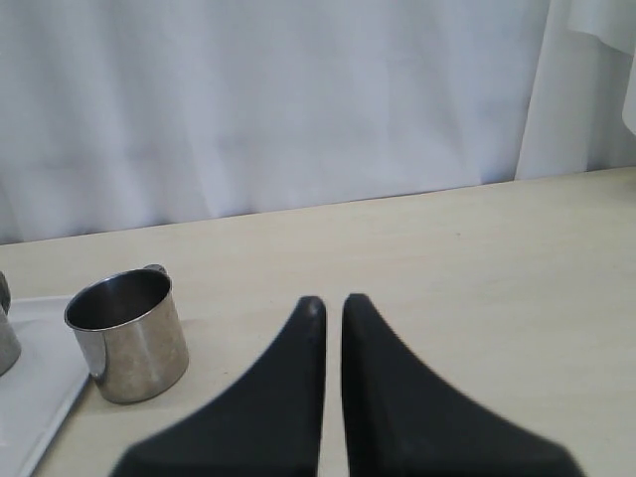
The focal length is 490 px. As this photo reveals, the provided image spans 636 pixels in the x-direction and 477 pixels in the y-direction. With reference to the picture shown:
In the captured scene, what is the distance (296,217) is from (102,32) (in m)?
0.334

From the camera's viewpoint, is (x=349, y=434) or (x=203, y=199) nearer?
(x=349, y=434)

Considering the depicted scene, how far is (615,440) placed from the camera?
0.331 m

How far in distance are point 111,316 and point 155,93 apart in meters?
0.314

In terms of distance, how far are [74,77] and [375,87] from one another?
0.380 m

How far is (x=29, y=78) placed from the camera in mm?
608

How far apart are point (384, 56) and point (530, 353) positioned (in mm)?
401

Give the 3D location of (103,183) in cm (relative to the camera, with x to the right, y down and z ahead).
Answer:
(-29.5, -4.9, 68.1)

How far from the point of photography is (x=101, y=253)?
25.73 inches

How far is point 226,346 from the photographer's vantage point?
0.458m

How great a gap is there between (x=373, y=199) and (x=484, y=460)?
683mm

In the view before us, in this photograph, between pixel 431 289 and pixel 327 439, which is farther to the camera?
pixel 431 289

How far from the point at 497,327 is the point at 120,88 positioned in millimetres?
518

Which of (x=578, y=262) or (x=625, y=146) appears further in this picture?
(x=625, y=146)

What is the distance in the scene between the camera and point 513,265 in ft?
1.750

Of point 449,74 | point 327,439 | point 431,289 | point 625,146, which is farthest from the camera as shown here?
point 625,146

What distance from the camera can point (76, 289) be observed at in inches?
22.78

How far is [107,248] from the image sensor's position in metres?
0.667

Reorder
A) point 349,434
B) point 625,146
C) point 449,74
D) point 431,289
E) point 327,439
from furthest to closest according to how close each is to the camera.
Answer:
1. point 625,146
2. point 449,74
3. point 431,289
4. point 327,439
5. point 349,434

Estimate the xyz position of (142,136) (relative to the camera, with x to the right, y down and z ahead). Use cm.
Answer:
(-23.2, -10.9, 65.4)

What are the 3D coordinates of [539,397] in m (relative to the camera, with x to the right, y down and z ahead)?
(0.166, 0.134, 0.371)

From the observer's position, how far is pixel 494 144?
0.708 metres

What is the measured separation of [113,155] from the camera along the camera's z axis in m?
0.663
